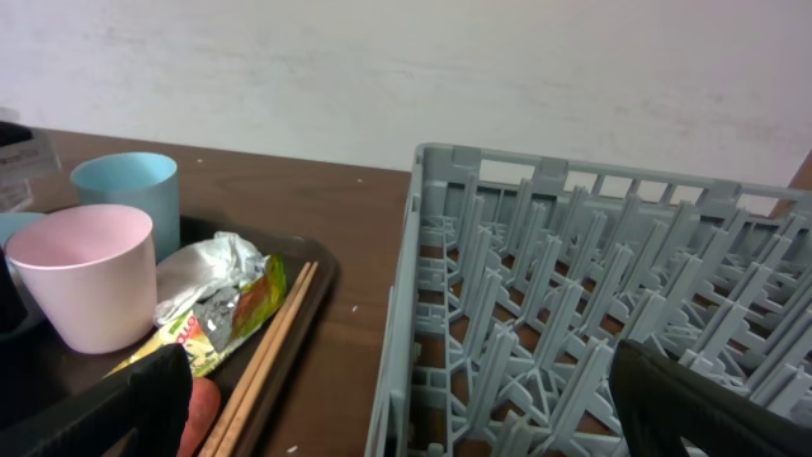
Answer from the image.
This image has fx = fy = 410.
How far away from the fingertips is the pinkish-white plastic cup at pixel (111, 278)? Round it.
About 24 cm

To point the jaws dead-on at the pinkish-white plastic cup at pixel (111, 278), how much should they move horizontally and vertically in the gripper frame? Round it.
Left 18 cm / down 6 cm

